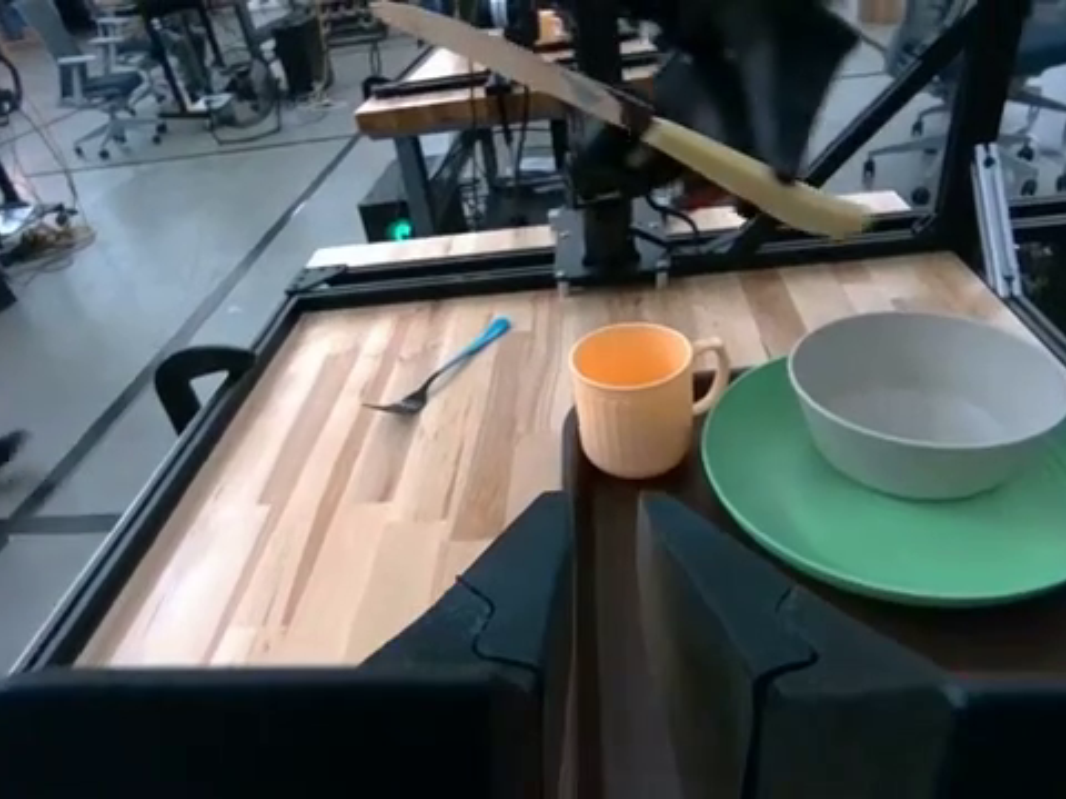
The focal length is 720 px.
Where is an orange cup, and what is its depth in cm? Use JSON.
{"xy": [636, 398], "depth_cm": 47.8}
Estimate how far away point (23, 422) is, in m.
2.44
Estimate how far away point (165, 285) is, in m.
3.21
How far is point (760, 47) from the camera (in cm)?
29.8
